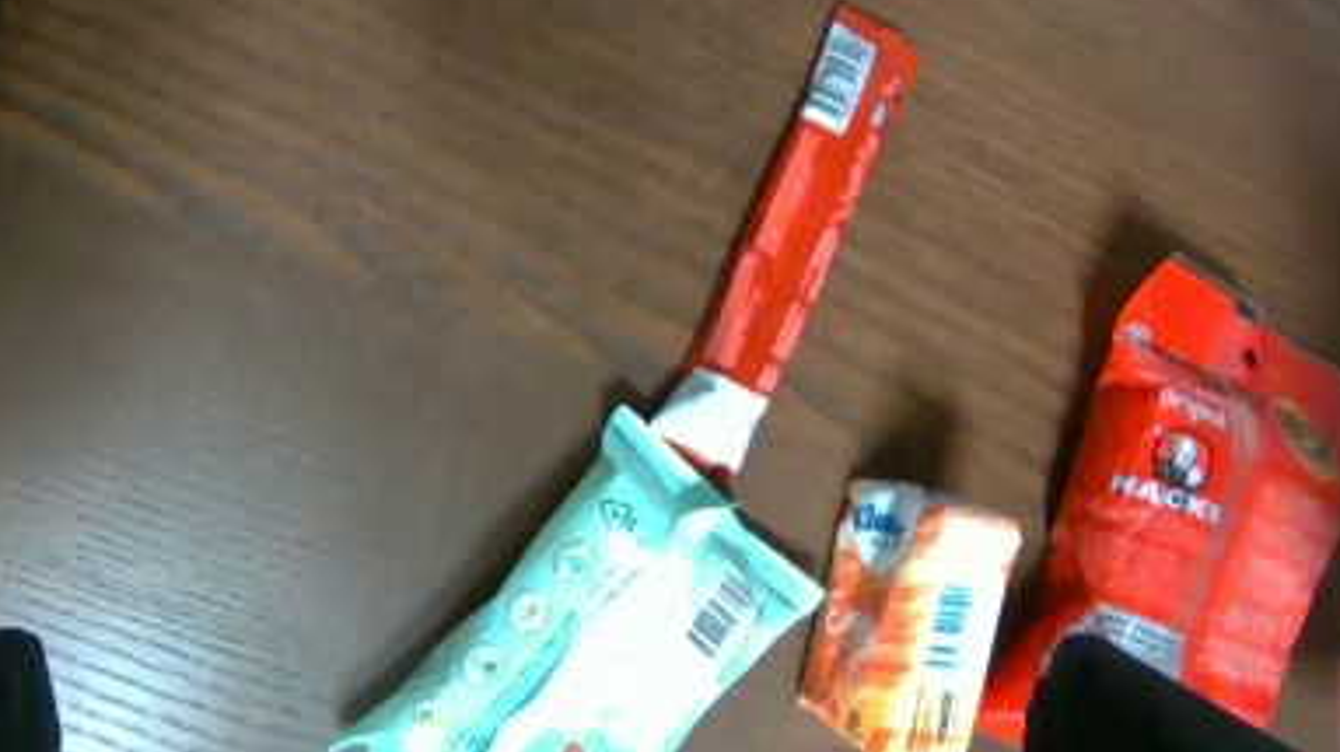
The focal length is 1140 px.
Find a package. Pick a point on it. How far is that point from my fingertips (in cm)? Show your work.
Where the fingertips would meet: at (521, 696), depth: about 9.5 cm
Package: at (1205, 501), depth: about 33.1 cm
Forward = object depth - fingertip depth = 33.1 - 9.5 = 23.6 cm
Right of the fingertips: about 19.9 cm
Down from the fingertips: about 2.7 cm
Straight-line distance = sqrt(forward^2 + right^2 + down^2) = sqrt(23.6^2 + 19.9^2 + 2.7^2) = 31.0 cm
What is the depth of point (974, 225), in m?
0.37
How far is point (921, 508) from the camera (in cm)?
31.9
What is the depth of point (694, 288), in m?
0.35
